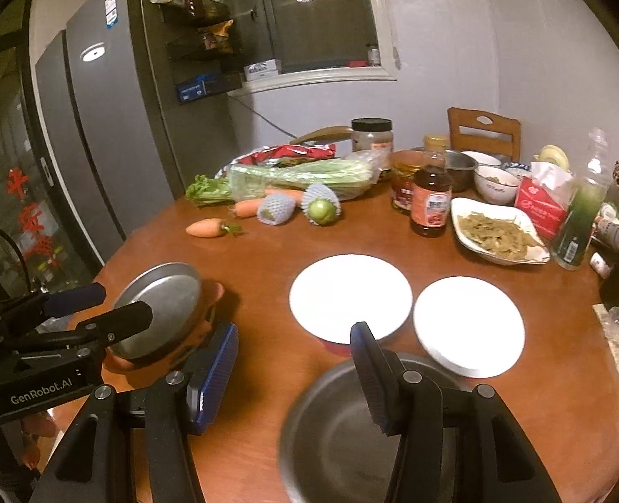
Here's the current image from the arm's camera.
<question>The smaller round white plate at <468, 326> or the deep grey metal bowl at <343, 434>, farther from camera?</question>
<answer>smaller round white plate</answer>
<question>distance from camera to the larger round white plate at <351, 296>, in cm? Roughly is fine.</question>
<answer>25</answer>
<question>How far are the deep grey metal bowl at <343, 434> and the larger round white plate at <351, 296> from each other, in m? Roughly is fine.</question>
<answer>0.13</answer>
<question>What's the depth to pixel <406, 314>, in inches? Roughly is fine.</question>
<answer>8</answer>
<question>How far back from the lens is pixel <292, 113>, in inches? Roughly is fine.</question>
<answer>50</answer>
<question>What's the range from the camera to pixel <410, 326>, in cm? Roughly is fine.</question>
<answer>25</answer>
